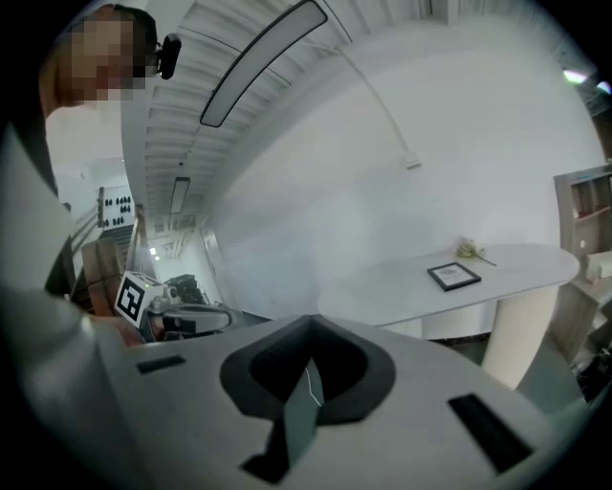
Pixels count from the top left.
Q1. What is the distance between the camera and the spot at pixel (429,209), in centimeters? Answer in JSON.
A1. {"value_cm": 69}

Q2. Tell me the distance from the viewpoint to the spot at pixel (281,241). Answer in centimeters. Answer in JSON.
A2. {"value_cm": 143}

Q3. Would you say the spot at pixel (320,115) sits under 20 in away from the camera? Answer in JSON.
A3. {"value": false}

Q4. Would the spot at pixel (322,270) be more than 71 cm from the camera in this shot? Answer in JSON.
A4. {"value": true}

